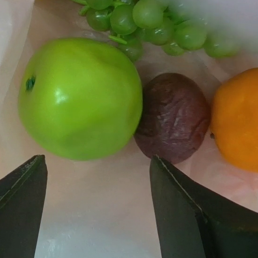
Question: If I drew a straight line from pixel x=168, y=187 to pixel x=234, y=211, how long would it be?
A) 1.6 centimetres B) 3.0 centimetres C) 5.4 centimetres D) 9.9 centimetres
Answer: B

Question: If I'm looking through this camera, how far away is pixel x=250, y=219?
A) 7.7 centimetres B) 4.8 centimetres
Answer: A

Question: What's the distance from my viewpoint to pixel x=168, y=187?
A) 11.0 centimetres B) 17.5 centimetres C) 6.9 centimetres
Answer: A

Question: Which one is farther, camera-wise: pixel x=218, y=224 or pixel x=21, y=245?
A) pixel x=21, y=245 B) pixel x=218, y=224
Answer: A

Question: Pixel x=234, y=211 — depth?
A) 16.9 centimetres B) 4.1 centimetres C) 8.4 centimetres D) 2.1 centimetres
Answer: C

